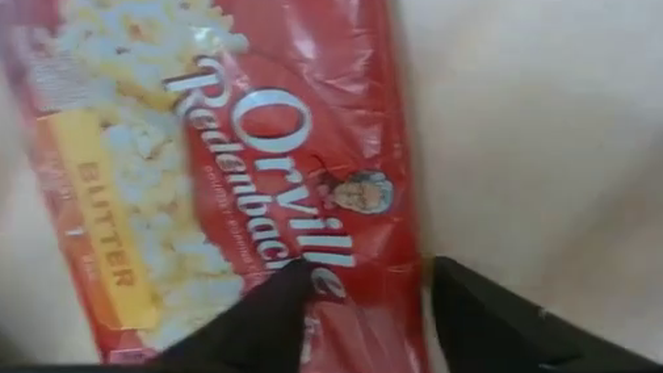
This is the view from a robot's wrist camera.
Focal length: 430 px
<question>Say the depth of pixel 368,280. Measure in millimeters. Leave out the unit.</question>
<answer>101</answer>
<question>Find the distance between pixel 498,351 and the camera. Measure in millimeters. Leave out the unit.</question>
<answer>70</answer>
<question>how about pixel 315,110, is it farther than 200 millimeters from the camera</question>
<answer>no</answer>
<question>Quick sanity check: pixel 99,222 more than 70 millimeters out from the camera?</question>
<answer>yes</answer>
<question>Give the depth of pixel 351,305 relative to the camera. Measure in millimeters. Leave out the unit.</question>
<answer>105</answer>
